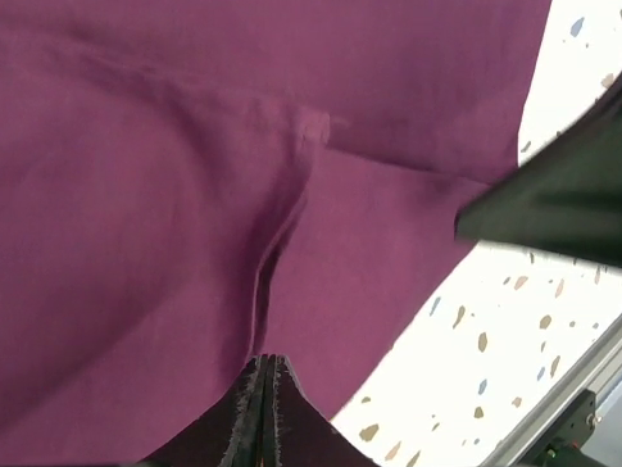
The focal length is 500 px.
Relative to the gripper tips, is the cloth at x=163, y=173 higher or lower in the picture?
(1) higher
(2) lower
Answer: 1
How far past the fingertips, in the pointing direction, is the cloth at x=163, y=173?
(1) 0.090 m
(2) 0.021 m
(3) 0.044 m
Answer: 1
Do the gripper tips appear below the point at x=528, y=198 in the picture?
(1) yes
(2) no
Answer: 1
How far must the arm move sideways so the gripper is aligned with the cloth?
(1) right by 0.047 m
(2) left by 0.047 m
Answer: 2
